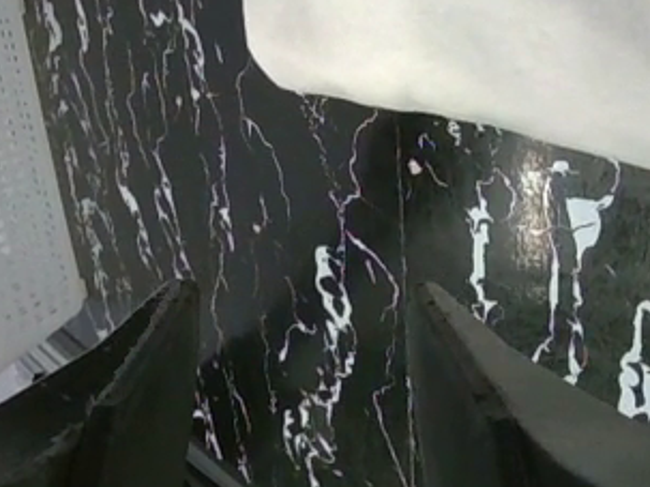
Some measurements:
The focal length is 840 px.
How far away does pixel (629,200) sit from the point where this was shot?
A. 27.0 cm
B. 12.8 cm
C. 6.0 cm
A
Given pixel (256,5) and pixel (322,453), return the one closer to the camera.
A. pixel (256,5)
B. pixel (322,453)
A
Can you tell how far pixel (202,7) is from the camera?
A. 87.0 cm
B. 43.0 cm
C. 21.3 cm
B
